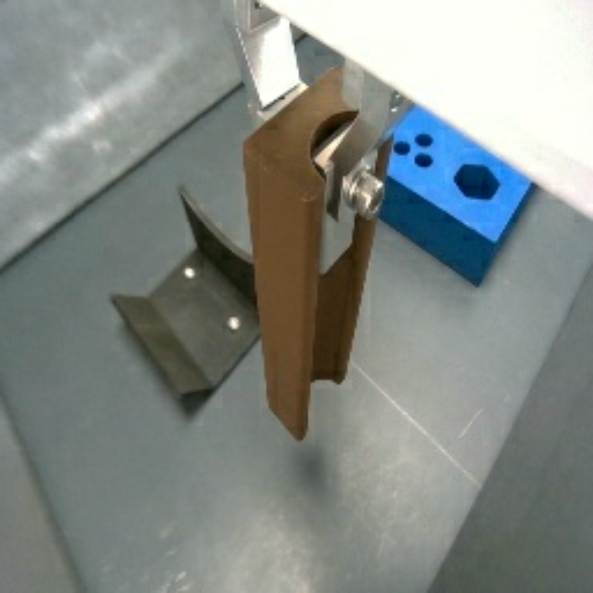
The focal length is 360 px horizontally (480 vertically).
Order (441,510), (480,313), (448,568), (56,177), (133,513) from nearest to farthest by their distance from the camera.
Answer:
(448,568), (441,510), (133,513), (480,313), (56,177)

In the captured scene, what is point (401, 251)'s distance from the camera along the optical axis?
0.393 m

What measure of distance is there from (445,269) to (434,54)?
0.341 meters

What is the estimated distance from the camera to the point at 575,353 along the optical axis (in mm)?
295

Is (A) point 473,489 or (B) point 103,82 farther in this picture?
(B) point 103,82

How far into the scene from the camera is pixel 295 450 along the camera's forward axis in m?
0.307

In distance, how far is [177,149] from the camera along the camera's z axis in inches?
20.31

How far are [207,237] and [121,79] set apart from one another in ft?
0.868

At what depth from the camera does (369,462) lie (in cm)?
29.7

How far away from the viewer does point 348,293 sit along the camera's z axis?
18.5 centimetres

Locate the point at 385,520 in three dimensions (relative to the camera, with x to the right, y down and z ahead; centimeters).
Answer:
(7.4, 12.9, 27.6)

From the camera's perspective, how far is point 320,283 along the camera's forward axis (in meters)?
0.180

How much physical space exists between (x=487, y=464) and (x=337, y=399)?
12.6 centimetres

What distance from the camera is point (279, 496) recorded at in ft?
0.957

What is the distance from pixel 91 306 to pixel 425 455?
359 millimetres

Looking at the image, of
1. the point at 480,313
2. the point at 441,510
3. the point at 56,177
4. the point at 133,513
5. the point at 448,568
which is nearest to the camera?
the point at 448,568

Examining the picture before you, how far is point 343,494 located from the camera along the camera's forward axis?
287mm

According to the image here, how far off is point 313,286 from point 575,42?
9.1 cm

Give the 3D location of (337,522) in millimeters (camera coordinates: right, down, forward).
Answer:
(37, 131, 279)

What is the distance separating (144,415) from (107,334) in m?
0.091

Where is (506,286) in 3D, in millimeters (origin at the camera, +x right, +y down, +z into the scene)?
(217, -8, 360)

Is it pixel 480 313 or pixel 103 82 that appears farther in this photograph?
pixel 103 82

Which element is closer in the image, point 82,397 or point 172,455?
point 172,455
